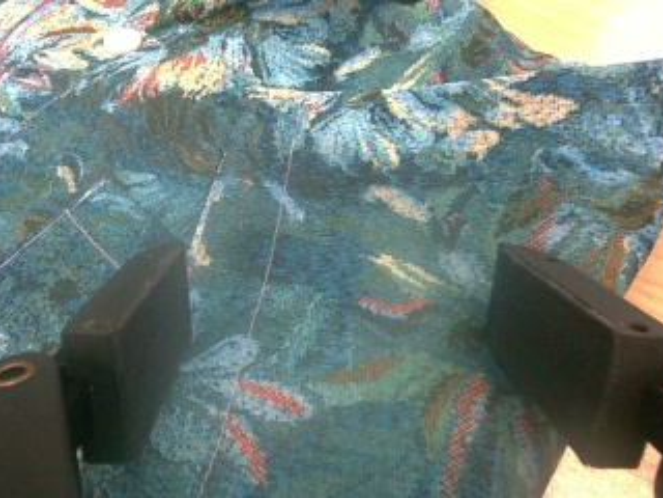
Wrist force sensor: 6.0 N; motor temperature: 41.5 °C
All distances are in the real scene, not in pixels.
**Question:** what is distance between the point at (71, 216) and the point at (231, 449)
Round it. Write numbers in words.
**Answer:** six centimetres

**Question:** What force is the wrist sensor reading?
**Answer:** The wrist force sensor reads 6.0 N.

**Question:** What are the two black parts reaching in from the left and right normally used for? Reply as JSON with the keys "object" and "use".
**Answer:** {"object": "gripper fingers", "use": "grasping and holding things"}

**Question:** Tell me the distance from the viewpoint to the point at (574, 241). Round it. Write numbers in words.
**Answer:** ten centimetres

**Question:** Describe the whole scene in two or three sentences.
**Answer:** A piece of blue-green fabric with a leafy, floral pattern in red, cream and brown fills most of the view, with a fold across its upper part and thin pale lines running over it. Two black gripper fingers reach in from the left and right. Some light wood-coloured surface shows at the right-hand edge and in the top right corner.

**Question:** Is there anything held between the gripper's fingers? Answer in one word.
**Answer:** No

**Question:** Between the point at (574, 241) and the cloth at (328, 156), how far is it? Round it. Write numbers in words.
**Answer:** six centimetres

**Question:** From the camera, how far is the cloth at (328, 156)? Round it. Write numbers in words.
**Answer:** eleven centimetres

